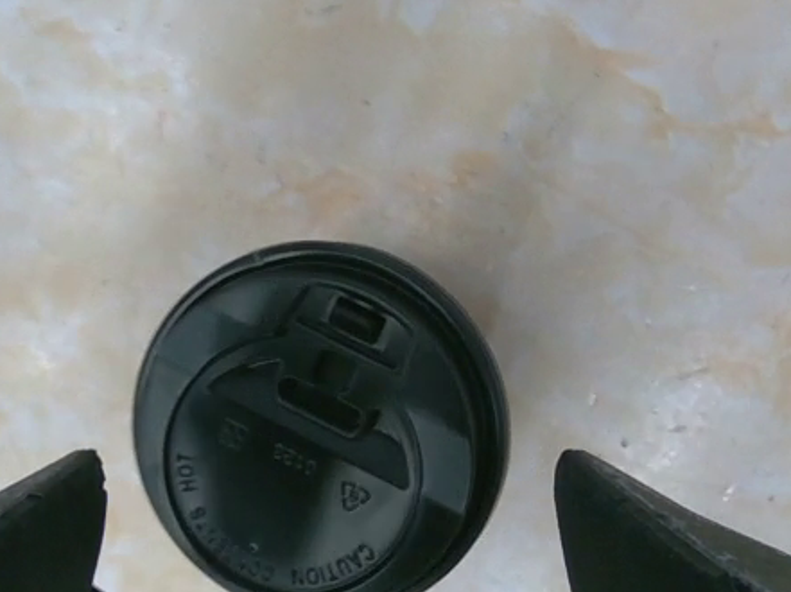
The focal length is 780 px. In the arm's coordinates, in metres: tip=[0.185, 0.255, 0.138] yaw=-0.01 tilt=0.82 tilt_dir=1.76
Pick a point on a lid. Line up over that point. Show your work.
Lid: pixel (320, 409)
Spot straight below the gripper: (350, 444)
Error right in the image ~ -0.007 m
Error up in the image ~ 0.007 m
Image right, in the arm's axes = (cos(yaw), sin(yaw)) = (cos(-0.01), sin(-0.01)) = (1.000, -0.010)
Image up, in the arm's axes = (-sin(yaw), cos(yaw)) = (0.010, 1.000)
Move = error right * image right + error up * image up = -0.007 * (1.000, -0.010) + 0.007 * (0.010, 1.000) = (-0.007, 0.007) m
New position = tip + move = (0.185, 0.255) + (-0.007, 0.007) = (0.178, 0.262) m
Distance to move = sqrt((-0.007)**2 + 0.007**2) = 0.010 m
Lined up before the move (within 0.02 m)? 0.010 < 0.02, so yes
